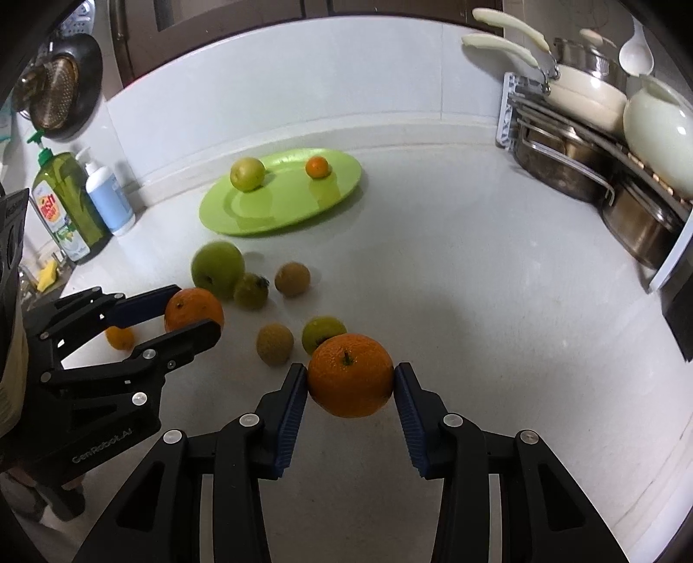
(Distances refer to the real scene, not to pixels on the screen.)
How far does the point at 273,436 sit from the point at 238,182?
33.9 centimetres

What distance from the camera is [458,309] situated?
0.651 feet

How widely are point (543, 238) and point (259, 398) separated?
1.079 ft

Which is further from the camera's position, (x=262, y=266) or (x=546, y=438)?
(x=262, y=266)

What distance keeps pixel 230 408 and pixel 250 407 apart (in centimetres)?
1.6

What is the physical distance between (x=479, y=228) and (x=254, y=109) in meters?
0.384

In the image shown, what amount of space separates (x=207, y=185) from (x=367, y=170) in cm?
28.4

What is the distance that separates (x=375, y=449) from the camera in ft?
0.464

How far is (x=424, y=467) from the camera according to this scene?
0.212 feet

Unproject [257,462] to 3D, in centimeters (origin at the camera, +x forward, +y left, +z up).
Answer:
(6.4, 2.7, -4.8)

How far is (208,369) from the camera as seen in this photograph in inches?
7.19

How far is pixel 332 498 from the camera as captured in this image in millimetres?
123

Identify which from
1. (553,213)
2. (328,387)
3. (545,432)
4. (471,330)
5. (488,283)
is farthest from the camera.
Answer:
(553,213)

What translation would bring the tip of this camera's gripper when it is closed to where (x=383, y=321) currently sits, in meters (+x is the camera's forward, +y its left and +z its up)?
(0.068, -0.024, 0.019)

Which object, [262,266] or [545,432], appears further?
[262,266]

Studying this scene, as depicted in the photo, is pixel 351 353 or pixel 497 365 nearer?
pixel 351 353

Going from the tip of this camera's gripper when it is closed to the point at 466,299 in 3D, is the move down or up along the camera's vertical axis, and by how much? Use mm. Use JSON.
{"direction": "up", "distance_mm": 35}

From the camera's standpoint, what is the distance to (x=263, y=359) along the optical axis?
0.565 feet

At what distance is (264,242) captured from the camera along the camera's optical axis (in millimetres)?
269

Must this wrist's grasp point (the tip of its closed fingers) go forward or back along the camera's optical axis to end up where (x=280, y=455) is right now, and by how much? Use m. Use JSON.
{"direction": "back", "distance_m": 0.060}

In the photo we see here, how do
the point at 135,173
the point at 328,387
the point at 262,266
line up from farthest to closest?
the point at 135,173
the point at 262,266
the point at 328,387

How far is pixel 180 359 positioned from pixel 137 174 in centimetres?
48.4

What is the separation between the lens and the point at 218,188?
0.337 metres

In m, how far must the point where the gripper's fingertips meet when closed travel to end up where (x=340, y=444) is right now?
0.055

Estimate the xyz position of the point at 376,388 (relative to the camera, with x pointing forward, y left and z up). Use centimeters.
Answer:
(10.8, -1.1, -3.8)

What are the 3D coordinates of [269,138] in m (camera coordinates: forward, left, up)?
(0.379, 0.135, 0.269)

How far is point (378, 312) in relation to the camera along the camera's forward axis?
0.203 m
